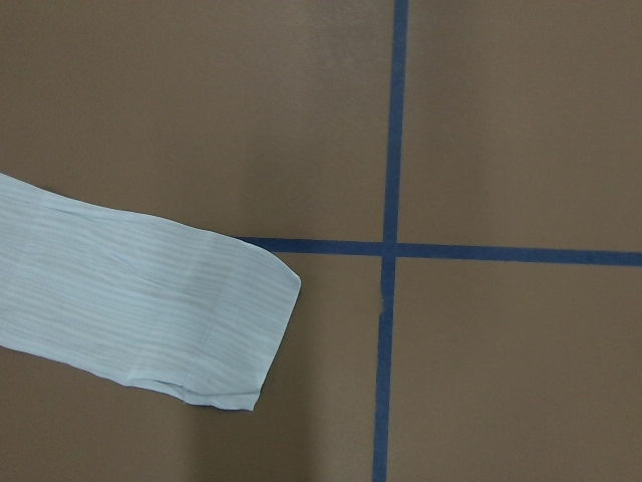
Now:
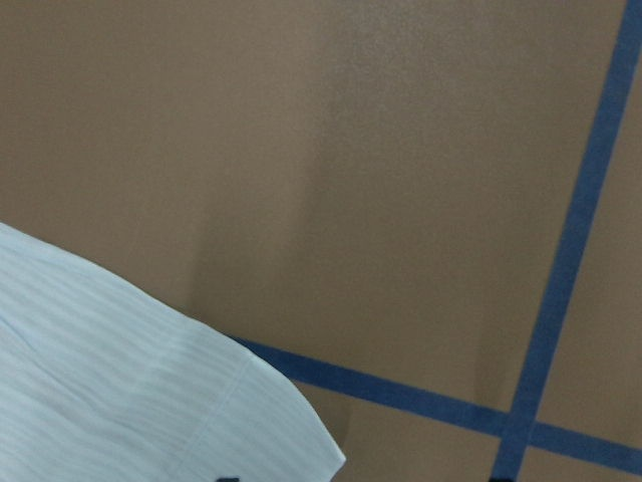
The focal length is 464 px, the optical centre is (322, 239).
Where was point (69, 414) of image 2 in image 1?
[158, 295]
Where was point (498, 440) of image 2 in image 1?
[380, 257]
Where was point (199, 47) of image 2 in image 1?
[184, 97]
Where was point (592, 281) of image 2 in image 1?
[408, 165]
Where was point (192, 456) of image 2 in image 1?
[225, 301]
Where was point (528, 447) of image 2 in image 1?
[396, 257]
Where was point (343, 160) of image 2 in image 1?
[268, 135]
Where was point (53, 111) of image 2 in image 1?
[118, 146]
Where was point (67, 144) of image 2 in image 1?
[128, 160]
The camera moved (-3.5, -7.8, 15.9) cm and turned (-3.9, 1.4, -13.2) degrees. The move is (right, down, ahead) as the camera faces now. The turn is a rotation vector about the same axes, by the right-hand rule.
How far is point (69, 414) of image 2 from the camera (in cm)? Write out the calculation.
Same point in image 1: (158, 295)
Lens distortion: small
Without the rotation = (158, 295) rotated by (3.9, -1.4, 13.2) degrees = (141, 223)
Disparity in y = 223 - 414 = -191 px
Pixels from centre = 223 - 239 = -16 px
Depth = (focal length * move down - pixels from centre * move ahead) / disparity = (464 * (-7.8) - (-16) * 15.9) / (-191) = (-3619.2 - (-254.4)) / (-191) = -3364.8 / (-191) = 17.6 cm
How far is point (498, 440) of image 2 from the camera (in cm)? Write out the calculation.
Same point in image 1: (380, 257)
Lens distortion: small
Without the rotation = (380, 257) rotated by (3.9, -1.4, 13.2) degrees = (367, 237)
Disparity in y = 237 - 440 = -203 px
Pixels from centre = 237 - 239 = -2 px
Depth = (focal length * move down - pixels from centre * move ahead) / disparity = (464 * (-7.8) - (-2) * 15.9) / (-203) = (-3619.2 - (-31.8)) / (-203) = -3587.4 / (-203) = 17.7 cm
